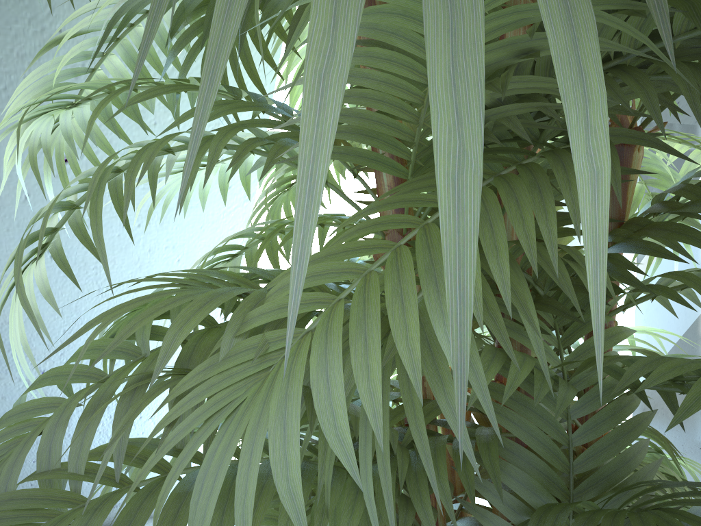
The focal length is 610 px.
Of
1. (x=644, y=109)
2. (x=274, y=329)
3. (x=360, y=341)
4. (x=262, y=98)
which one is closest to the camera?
(x=360, y=341)

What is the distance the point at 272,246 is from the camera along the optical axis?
0.64 metres

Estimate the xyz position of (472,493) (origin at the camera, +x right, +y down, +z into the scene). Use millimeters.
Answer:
(79, 149, 391)

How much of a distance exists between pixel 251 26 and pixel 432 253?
44cm

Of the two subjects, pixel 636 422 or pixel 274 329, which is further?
pixel 636 422

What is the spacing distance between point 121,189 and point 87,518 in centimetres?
28

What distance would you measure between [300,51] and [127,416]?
60 cm

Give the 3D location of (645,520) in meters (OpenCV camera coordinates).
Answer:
(0.15, 0.13, 0.32)

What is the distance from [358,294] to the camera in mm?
311

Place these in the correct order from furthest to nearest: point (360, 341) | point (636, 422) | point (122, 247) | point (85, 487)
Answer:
point (85, 487), point (122, 247), point (636, 422), point (360, 341)

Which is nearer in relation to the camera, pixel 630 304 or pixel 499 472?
pixel 499 472

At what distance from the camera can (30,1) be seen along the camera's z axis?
1015mm

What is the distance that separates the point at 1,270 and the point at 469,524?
1208 millimetres

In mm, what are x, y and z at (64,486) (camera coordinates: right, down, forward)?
(-187, 146, 397)

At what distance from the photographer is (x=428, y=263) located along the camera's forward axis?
0.32 meters

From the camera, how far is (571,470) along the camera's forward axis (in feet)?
1.42

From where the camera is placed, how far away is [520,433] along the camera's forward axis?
43cm

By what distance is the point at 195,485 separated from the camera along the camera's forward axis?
28cm

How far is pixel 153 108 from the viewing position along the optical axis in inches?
24.4

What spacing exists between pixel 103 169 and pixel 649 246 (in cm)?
37

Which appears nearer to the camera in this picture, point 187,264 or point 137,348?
point 137,348

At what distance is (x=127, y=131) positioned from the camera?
1.23m

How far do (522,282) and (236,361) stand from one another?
180mm
